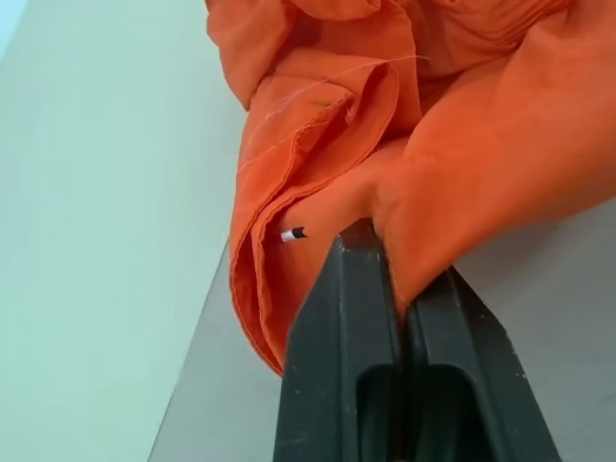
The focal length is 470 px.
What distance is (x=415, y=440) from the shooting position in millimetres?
65

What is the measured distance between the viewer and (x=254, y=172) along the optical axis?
13.7 centimetres

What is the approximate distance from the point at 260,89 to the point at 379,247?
11.5 cm

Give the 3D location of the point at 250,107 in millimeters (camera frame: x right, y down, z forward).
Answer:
(-21, -46, 172)

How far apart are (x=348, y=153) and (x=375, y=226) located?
0.179ft

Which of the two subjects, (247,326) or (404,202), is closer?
(404,202)

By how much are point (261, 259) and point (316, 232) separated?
18 millimetres

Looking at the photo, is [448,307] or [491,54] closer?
[448,307]

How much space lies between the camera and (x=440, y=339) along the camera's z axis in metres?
0.062

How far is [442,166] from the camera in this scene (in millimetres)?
73

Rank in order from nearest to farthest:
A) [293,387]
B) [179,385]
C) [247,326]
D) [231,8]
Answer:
[293,387]
[247,326]
[231,8]
[179,385]

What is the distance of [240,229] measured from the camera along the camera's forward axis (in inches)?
5.16

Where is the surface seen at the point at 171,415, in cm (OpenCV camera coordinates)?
(-7.1, 9.6, 24.6)

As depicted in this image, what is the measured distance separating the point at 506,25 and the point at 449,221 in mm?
105

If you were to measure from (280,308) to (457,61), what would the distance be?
102mm

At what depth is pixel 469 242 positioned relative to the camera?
68 mm

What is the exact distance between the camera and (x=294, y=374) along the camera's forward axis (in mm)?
62

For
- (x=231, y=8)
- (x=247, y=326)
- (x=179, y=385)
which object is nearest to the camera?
(x=247, y=326)

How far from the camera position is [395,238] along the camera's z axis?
0.071 m

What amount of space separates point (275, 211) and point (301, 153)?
0.022 m

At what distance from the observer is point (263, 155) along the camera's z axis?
0.140 metres

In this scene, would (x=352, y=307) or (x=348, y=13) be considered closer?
(x=352, y=307)

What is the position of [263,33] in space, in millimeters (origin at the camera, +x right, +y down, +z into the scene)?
(-16, -71, 163)
